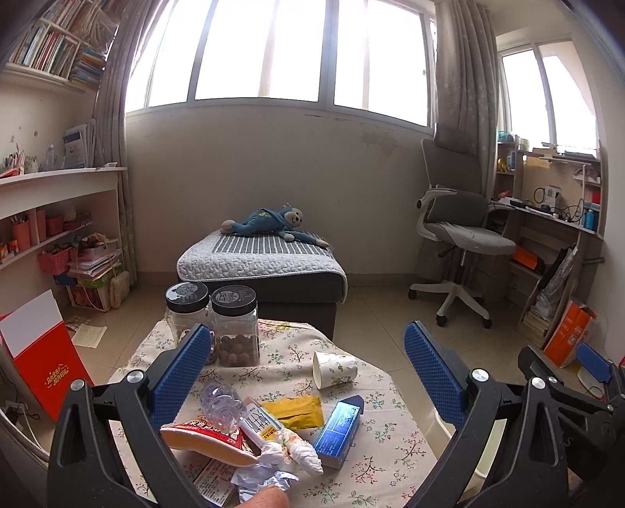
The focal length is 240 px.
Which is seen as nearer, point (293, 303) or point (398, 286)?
point (293, 303)

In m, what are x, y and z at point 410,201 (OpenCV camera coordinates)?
(0.661, -0.365, 1.420)

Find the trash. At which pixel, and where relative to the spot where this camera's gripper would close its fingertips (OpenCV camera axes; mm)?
(274, 438), offset (-50, 233, 154)

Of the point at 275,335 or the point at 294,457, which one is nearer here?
the point at 294,457

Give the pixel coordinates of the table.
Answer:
(383, 457)

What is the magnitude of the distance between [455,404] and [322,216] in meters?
1.34

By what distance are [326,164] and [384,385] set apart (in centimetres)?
115.1

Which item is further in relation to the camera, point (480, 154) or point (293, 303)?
point (480, 154)

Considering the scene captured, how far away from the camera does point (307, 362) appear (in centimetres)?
49.4

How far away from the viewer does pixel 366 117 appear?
3.995 ft

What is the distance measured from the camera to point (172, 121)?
104.1 centimetres

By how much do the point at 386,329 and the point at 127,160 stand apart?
172.5cm

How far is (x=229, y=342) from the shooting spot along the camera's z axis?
45.3cm

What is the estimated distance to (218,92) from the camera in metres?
1.06

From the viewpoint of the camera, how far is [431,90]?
1.19 meters

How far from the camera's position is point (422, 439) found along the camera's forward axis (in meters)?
0.30

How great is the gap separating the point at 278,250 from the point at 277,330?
330mm

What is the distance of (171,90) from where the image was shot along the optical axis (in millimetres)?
1006

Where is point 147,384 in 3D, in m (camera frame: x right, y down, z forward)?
(-0.058, 0.045, 0.064)
